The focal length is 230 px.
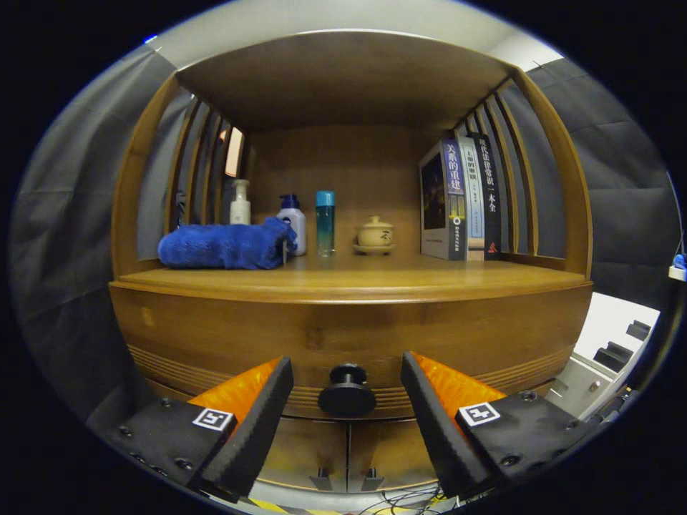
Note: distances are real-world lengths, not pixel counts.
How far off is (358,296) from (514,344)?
0.590 feet

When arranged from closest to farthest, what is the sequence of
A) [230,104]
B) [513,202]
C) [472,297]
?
[472,297]
[513,202]
[230,104]

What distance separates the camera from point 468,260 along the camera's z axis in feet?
1.145

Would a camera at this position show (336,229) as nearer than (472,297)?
No

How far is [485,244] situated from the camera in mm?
349

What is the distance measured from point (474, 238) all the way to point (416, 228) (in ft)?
0.590

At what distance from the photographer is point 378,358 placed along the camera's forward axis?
176mm

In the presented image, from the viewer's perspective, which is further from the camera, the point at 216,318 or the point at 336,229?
the point at 336,229

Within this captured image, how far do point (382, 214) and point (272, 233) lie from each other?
1.017 ft

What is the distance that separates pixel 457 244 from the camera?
356 millimetres

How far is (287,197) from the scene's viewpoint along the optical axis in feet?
1.529

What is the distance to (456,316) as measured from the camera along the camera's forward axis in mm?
171

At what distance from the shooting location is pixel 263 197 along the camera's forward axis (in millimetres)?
531

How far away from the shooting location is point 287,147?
0.512 meters

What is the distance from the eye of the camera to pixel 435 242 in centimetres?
41.5

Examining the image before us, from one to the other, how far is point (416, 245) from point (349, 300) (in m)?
0.387

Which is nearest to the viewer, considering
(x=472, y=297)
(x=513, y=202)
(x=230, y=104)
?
(x=472, y=297)

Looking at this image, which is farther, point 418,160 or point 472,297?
point 418,160

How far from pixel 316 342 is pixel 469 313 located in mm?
133

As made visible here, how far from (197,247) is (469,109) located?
65.5 cm

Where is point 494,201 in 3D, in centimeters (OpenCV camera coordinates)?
(27.1, -11.7, 33.8)

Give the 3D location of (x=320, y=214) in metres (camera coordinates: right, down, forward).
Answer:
(-0.047, -0.099, 0.461)

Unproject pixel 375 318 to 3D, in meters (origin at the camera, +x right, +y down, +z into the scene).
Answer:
(0.025, 0.055, 0.174)
